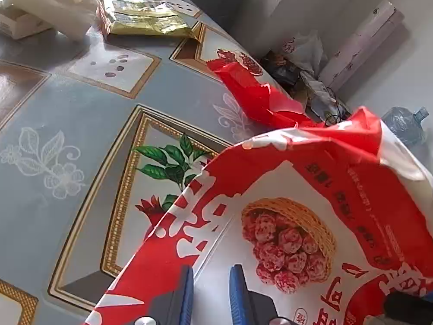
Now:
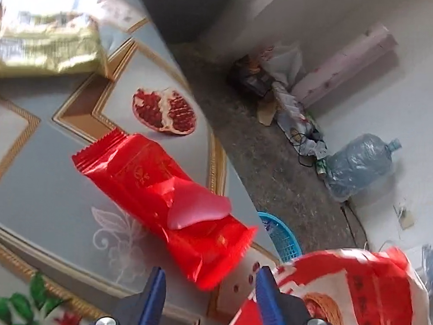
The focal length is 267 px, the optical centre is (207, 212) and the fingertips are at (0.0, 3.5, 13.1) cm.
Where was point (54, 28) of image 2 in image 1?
[147, 9]
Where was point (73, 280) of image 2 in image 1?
[210, 141]
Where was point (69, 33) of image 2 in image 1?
[160, 12]
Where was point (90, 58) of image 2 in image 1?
[183, 26]
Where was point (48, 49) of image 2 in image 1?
[150, 21]
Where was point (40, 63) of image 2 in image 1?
[149, 27]
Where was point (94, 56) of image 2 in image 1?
[186, 26]
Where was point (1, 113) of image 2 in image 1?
[130, 53]
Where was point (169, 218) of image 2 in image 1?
[270, 106]
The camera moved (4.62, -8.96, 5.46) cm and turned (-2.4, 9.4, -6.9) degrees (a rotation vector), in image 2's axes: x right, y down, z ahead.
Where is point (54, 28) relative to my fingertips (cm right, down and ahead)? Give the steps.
In image 1: (147, 9)
Lens distortion: too large to triangulate
Estimated depth: about 14.1 cm
Right of the camera: about -11.6 cm
Down from the camera: about -14.0 cm
From the fingertips = (right, down, depth) - fingertips = (-11.6, -14.0, 14.1) - (0.0, 3.5, 13.1) = (-11.6, -17.5, 1.0) cm
Would the fingertips close on that exact spot? no
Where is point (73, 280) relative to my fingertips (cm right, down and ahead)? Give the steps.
In image 1: (210, 141)
Lens distortion: significant, but it mostly cancels in the depth
With the camera's turn undone = (210, 141) rotated by (2.4, -9.4, 6.9) degrees = (175, 126)
Disparity in y = 126 - 280 = -154 px
Pixels from centre = 126 - 212 = -86 px
Depth = (focal length * move down - pixels from centre * move ahead) / disparity = (267 * (-8.96) - (-86) * 5.46) / (-154) = (-2392.32 - (-469.56)) / (-154) = -1922.76 / (-154) = 12.5 cm
Right of the camera: about -7.1 cm
Down from the camera: about 3.6 cm
From the fingertips = (right, down, depth) - fingertips = (-7.1, 3.6, 12.5) - (0.0, 3.5, 13.1) = (-7.1, 0.1, -0.6) cm
Would the fingertips close on that exact spot? no
